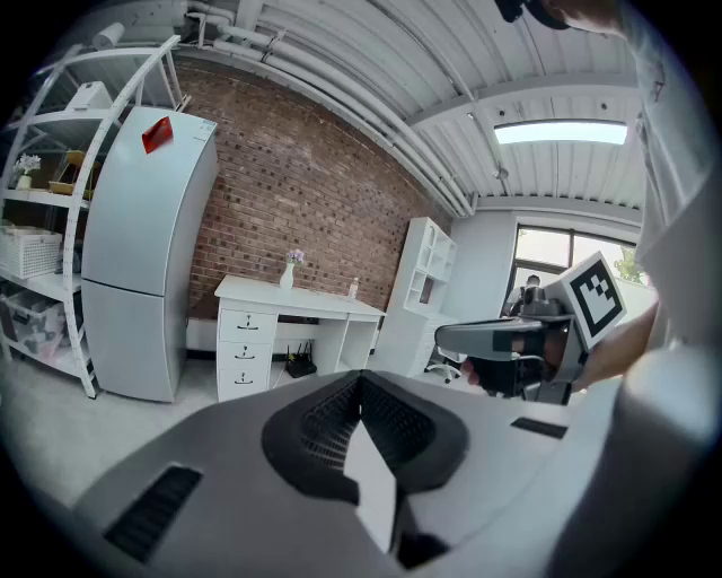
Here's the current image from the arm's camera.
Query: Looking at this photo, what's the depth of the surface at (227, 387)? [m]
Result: 0.807 m or so.
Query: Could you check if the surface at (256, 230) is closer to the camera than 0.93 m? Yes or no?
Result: no
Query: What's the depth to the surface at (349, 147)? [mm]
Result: The surface at (349, 147) sits about 1482 mm away.
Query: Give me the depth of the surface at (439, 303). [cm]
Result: Roughly 262.2 cm from the viewpoint.
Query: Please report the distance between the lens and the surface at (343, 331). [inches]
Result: Its depth is about 50.5 in.
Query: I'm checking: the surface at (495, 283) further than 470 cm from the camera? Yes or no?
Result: no
